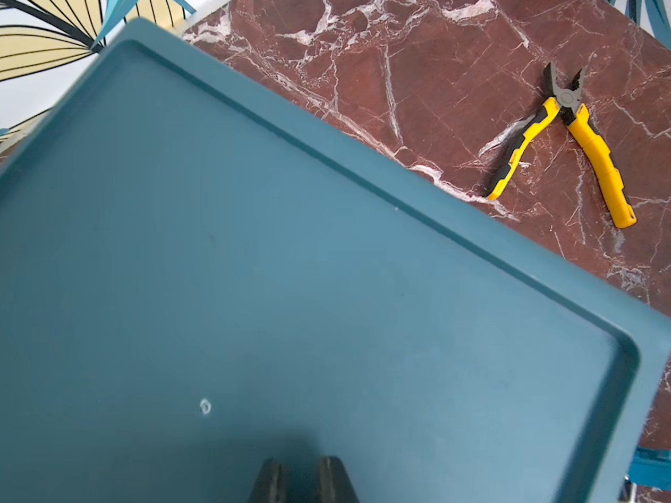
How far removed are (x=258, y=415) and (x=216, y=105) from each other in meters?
0.10

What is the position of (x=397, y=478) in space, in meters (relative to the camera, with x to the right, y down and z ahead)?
(0.017, 0.059, 0.099)

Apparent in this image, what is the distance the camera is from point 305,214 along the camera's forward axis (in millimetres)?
122

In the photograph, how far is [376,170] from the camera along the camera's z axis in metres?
0.13

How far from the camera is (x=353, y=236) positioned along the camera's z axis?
12.1cm

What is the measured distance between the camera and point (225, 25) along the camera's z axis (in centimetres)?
42.1

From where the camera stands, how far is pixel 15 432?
0.314 ft

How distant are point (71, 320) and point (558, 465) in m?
0.15

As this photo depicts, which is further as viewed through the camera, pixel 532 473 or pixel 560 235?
pixel 560 235

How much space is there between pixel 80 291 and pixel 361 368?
3.67 inches

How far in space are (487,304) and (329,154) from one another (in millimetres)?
69

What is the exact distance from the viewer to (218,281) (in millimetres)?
112

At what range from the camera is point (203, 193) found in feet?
0.40

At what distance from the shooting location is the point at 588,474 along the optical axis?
0.332ft

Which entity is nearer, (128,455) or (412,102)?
(128,455)

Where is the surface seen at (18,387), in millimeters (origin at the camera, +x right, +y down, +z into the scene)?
(-98, 39, 99)

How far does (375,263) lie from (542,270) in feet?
0.17

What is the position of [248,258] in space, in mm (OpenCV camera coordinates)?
(-29, 2, 116)

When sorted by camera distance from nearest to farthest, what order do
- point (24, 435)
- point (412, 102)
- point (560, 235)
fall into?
point (24, 435) → point (560, 235) → point (412, 102)

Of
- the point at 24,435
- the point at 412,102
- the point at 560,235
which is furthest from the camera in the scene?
the point at 412,102

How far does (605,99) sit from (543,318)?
42.0cm

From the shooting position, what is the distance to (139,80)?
0.13 m

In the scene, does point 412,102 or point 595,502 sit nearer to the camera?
point 595,502
